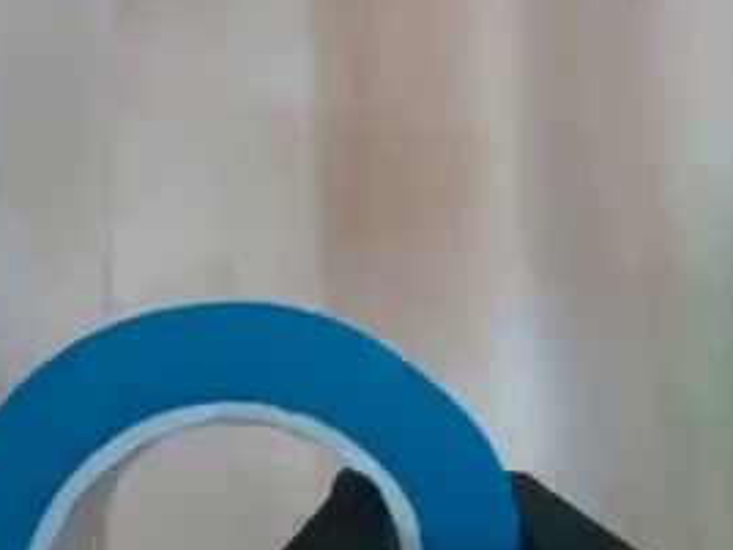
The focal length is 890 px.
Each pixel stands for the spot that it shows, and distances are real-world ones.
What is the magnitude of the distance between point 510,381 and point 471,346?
0.011 meters

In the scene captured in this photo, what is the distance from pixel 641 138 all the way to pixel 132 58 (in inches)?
4.48

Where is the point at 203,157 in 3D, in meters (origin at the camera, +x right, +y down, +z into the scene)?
(-0.035, -0.025, 0.193)

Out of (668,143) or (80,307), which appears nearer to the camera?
(80,307)

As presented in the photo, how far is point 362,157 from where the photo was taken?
19.7 cm

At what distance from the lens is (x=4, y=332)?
7.08 inches

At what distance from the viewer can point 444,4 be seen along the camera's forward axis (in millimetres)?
208

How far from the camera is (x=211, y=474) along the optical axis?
6.95 inches

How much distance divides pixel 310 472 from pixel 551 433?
0.168 feet

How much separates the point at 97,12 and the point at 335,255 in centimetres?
7.5

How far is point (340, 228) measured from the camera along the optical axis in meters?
0.192

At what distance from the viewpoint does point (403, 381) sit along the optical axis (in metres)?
0.087

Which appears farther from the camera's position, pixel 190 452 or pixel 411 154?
pixel 411 154

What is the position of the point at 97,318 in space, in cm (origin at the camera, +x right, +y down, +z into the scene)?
(-5.5, 0.9, 18.2)

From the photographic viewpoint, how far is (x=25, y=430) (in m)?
0.085

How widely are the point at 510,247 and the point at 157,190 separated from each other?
76 millimetres

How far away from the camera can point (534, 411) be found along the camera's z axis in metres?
0.186

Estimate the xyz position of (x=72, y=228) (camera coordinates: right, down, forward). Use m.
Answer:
(-0.061, -0.009, 0.187)

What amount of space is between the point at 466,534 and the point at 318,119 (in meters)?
0.130

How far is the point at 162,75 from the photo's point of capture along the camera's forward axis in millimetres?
197
